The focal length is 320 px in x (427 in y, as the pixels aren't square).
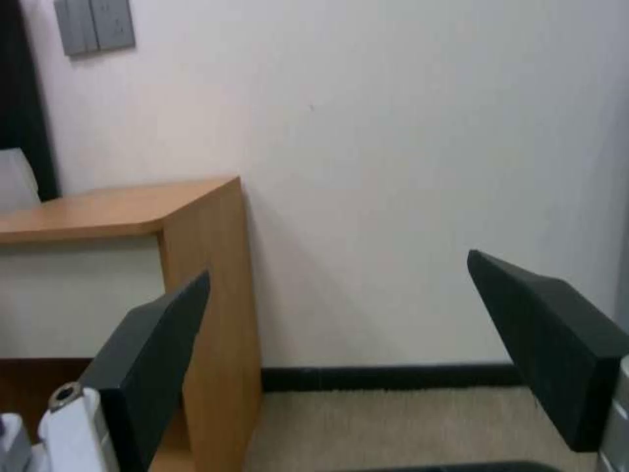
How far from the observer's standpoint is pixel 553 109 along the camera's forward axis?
647mm

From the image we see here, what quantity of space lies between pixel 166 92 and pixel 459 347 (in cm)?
83.1

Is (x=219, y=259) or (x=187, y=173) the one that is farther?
(x=187, y=173)

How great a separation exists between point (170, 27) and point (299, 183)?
38.2cm

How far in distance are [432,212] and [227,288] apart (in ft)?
1.522

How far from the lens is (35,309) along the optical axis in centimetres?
48.4

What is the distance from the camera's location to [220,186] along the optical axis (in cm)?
63.0

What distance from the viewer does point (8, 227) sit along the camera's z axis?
45.8 cm

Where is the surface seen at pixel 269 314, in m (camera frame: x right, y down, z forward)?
(-0.118, 0.148, 0.813)

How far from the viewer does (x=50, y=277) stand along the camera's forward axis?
46.9 cm

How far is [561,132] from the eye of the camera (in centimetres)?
65.4

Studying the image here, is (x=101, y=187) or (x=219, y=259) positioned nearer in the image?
(x=219, y=259)

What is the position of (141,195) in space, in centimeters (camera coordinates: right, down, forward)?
(-35.0, -6.3, 63.4)

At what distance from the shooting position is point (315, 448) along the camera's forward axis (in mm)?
701

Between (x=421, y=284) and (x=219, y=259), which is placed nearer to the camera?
(x=219, y=259)

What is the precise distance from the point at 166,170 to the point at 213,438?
0.473m

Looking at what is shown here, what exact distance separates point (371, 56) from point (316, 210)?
27.6 centimetres

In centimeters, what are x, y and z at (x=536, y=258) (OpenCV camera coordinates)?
(49.8, 3.7, 71.3)

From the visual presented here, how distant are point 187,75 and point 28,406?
59.1 cm

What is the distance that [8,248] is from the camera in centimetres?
46.3

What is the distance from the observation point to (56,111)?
29.82 inches
